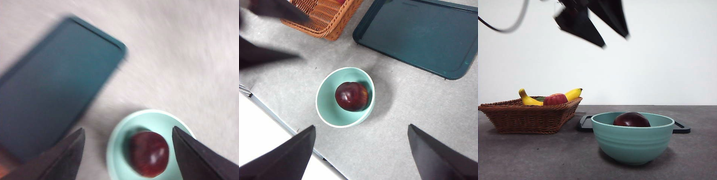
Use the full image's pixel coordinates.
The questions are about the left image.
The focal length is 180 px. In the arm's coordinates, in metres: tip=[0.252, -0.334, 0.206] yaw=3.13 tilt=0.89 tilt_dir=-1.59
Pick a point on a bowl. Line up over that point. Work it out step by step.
Bowl: at (116, 152)
Spot straight below the gripper: (130, 164)
Error right in the image ≈ -0.020 m
Error up in the image ≈ 0.019 m
Image right, in the arm's axes = (cos(yaw), sin(yaw)) = (cos(3.13), sin(3.13)) = (-1.000, 0.012)
Image up, in the arm's axes = (-sin(yaw), cos(yaw)) = (-0.012, -1.000)
Move = error right × image right + error up × image up = -0.020 × (-1.000, 0.012) + 0.019 × (-0.012, -1.000) = (0.020, -0.019) m
New position = tip + move = (0.252, -0.334) + (0.020, -0.019) = (0.272, -0.353) m
Distance to move = √(0.020² + (-0.019)²) = 0.028 m
Lined up before the move (within 0.02 m)? 0.028 ≥ 0.02, so no
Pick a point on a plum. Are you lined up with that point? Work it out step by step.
Plum: at (150, 153)
Spot straight below the gripper: (130, 164)
Error right in the image ≈ 0.025 m
Error up in the image ≈ 0.009 m
Image right, in the arm's axes = (cos(yaw), sin(yaw)) = (cos(3.13), sin(3.13)) = (-1.000, 0.012)
Image up, in the arm's axes = (-sin(yaw), cos(yaw)) = (-0.012, -1.000)
Move = error right × image right + error up × image up = 0.025 × (-1.000, 0.012) + 0.009 × (-0.012, -1.000) = (-0.025, -0.009) m
New position = tip + move = (0.252, -0.334) + (-0.025, -0.009) = (0.227, -0.343) m
Distance to move = √((-0.025)² + (-0.009)²) = 0.027 m
Lined up (within 0.02 m)? 0.027 ≥ 0.02, so no
